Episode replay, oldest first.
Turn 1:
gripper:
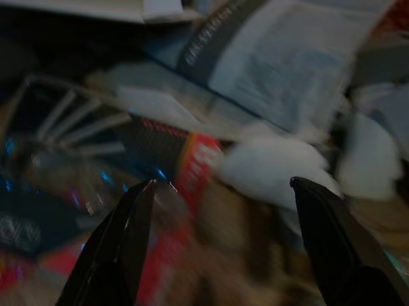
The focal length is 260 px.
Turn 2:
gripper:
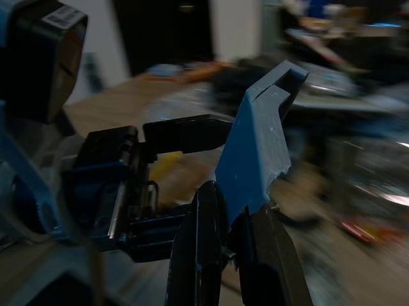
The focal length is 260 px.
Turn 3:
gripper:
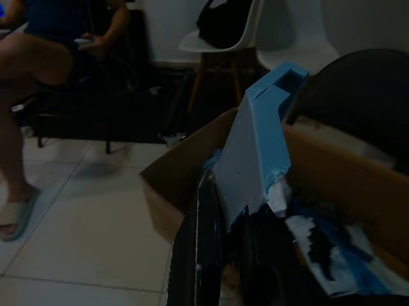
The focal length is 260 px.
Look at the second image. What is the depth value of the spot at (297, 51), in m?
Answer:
0.50 m
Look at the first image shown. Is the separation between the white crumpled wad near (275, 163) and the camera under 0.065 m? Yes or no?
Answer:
No
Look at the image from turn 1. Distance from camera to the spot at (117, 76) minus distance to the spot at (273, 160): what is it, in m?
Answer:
0.06 m
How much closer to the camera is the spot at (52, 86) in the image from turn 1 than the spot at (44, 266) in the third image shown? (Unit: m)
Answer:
0.75 m
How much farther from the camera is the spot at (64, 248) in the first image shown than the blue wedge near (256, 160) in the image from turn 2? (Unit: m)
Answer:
0.05 m
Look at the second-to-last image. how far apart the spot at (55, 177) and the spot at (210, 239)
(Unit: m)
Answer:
0.10 m
